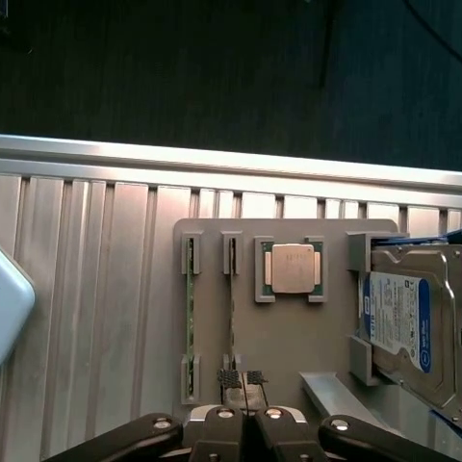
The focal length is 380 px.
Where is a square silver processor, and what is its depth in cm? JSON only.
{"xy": [294, 269], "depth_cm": 33.5}
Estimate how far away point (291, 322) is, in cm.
34.7
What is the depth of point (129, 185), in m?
0.36
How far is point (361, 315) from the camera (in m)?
0.33
